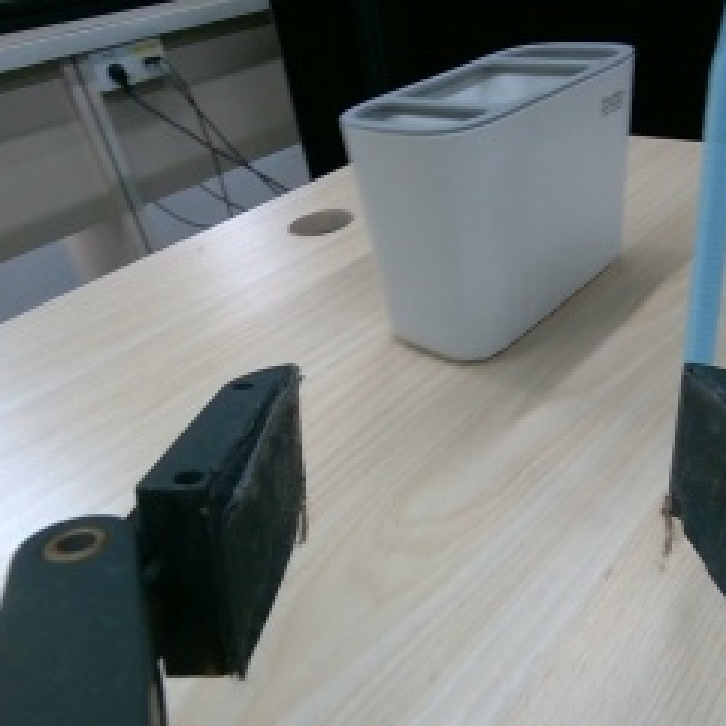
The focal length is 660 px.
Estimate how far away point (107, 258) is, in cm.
172.2
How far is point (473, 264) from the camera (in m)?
0.285
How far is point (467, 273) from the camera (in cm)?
28.7
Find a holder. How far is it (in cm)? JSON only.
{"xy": [494, 195], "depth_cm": 27.0}
